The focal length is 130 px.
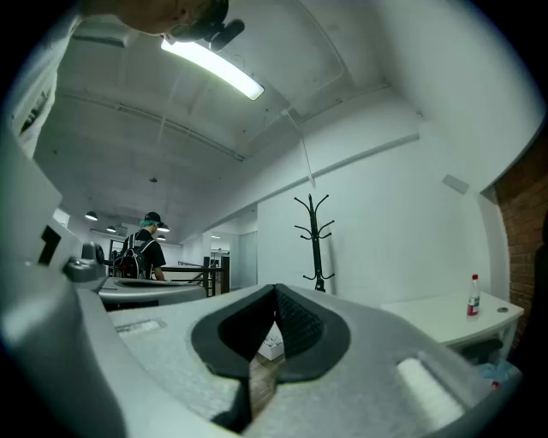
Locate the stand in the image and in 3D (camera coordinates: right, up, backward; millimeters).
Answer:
(316, 244), at (359, -229, -1077)

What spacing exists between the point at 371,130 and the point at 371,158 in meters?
0.37

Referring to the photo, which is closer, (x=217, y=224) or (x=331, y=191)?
(x=331, y=191)

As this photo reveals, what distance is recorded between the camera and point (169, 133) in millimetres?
2181

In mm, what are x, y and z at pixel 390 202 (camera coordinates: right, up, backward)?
(1085, 146, -965)

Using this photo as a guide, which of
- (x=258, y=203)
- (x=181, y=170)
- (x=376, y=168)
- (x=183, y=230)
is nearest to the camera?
(x=376, y=168)

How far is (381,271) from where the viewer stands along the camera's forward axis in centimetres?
89.6

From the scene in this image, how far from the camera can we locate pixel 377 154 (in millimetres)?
1119

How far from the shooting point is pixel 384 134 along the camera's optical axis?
1.01 metres

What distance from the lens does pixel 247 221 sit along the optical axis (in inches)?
241.90

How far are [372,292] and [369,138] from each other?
161.0 centimetres

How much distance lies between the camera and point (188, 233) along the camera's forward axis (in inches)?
231.51

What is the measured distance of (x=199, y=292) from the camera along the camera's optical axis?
12.3cm

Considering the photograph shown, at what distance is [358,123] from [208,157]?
3578mm

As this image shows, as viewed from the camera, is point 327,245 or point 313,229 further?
point 327,245

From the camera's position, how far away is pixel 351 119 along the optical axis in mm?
1313

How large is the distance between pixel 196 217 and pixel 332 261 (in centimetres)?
592.8

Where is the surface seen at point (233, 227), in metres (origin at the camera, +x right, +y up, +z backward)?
(-2.127, -0.475, -6.419)
